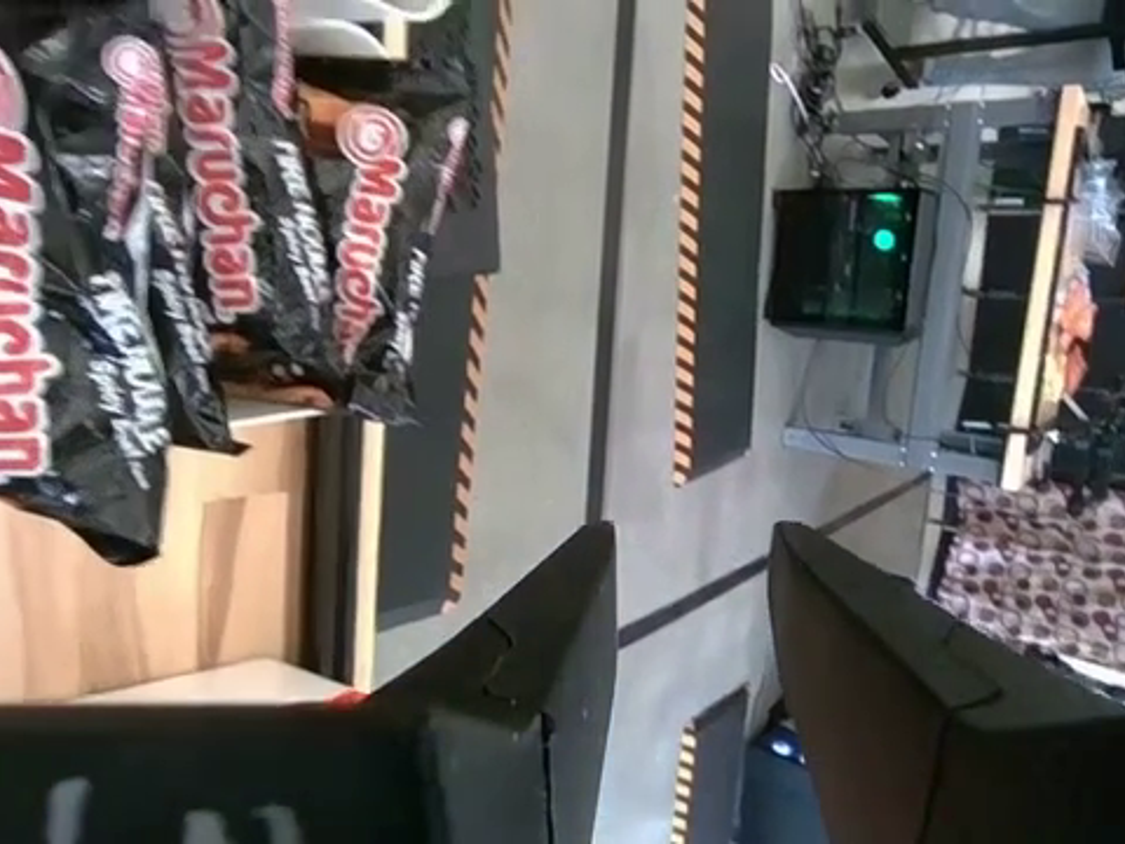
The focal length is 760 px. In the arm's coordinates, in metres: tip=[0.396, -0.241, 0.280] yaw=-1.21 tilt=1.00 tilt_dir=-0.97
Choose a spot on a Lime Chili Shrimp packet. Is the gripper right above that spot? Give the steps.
Lime Chili Shrimp packet: pixel (17, 395)
Where the gripper would land: (147, 442)
Gap right in the image ≈ -0.027 m
Gap up in the image ≈ 0.014 m
Image right, in the arm's axes = (cos(yaw), sin(yaw)) = (cos(-1.21), sin(-1.21)) = (0.353, -0.936)
Image up, in the arm's axes = (-sin(yaw), cos(yaw)) = (0.936, 0.353)
Move = gap right × image right + gap up × image up = -0.027 × (0.353, -0.936) + 0.014 × (0.936, 0.353) = (0.004, 0.030) m
Target = tip + move = (0.396, -0.241) + (0.004, 0.030) = (0.400, -0.211) m
Length of the move = √(0.004² + 0.030²) = 0.030 m
Lined up (within 0.02 m)? 0.030 ≥ 0.02, so no
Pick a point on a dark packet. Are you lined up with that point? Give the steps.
Dark packet: pixel (101, 97)
Where the gripper would land: (147, 442)
Gap right in the image ≈ -0.015 m
Gap up in the image ≈ 0.079 m
Image right, in the arm's axes = (cos(yaw), sin(yaw)) = (cos(-1.21), sin(-1.21)) = (0.353, -0.936)
Image up, in the arm's axes = (-sin(yaw), cos(yaw)) = (0.936, 0.353)
Move = gap right × image right + gap up × image up = -0.015 × (0.353, -0.936) + 0.079 × (0.936, 0.353) = (0.069, 0.042) m
Target = tip + move = (0.396, -0.241) + (0.069, 0.042) = (0.465, -0.199) m
Length of the move = √(0.069² + 0.042²) = 0.081 m
Lined up (within 0.02 m)? 0.081 ≥ 0.02, so no
